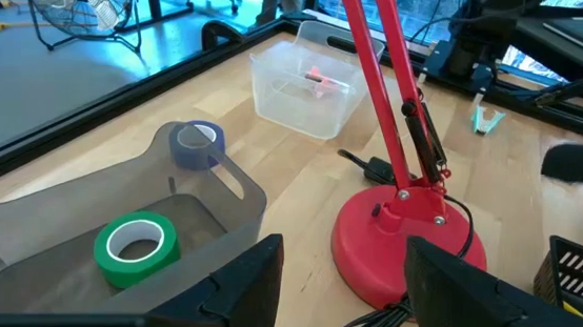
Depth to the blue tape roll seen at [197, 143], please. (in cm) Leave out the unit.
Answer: 29.9
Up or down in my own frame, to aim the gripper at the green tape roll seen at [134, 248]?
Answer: down
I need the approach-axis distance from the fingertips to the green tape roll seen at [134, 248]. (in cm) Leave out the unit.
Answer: 15.6
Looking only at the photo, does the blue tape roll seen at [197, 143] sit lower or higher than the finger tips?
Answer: higher
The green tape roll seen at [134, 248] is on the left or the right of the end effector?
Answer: left
